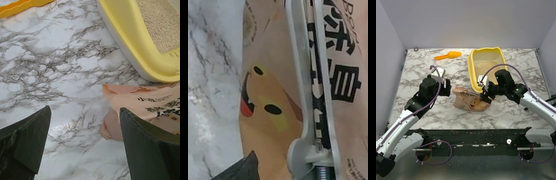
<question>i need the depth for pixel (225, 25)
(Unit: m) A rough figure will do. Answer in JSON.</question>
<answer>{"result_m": 0.34}</answer>
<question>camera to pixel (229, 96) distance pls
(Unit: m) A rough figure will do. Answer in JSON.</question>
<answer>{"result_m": 0.33}</answer>
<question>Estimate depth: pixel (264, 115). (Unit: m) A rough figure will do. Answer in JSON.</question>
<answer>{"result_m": 0.22}</answer>
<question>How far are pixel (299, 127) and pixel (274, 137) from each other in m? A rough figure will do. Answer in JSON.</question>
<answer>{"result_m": 0.03}</answer>
